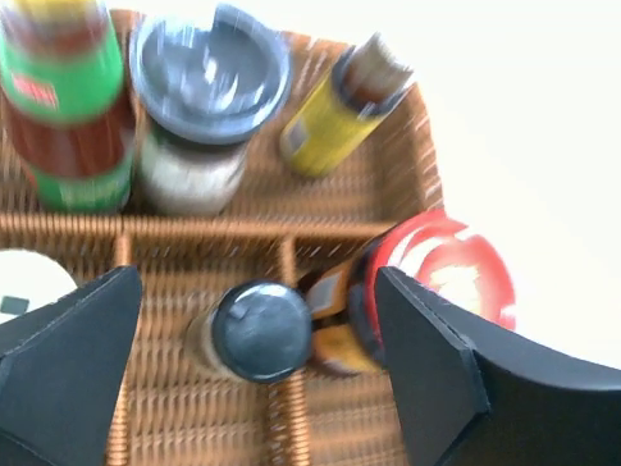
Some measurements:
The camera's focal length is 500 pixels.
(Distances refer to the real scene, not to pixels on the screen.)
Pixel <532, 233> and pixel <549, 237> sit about 0.018 m from each other.
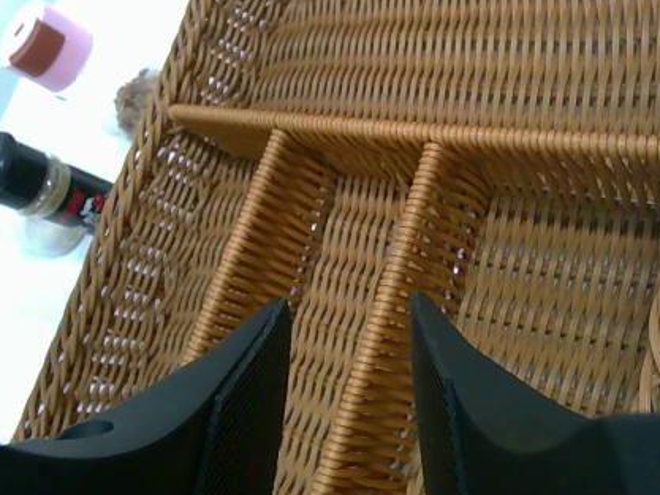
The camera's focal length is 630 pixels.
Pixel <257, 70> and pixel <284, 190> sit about 0.127 m from each other.
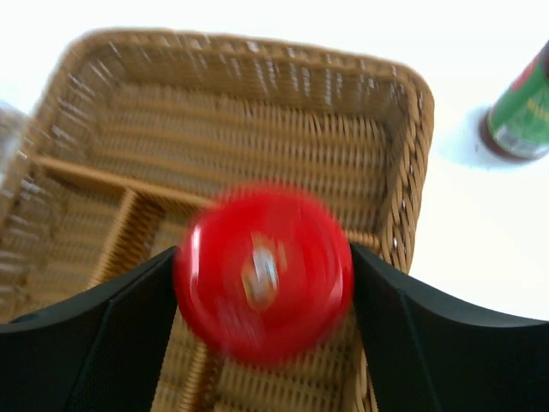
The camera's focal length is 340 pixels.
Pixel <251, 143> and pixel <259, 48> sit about 0.074 m from each other.
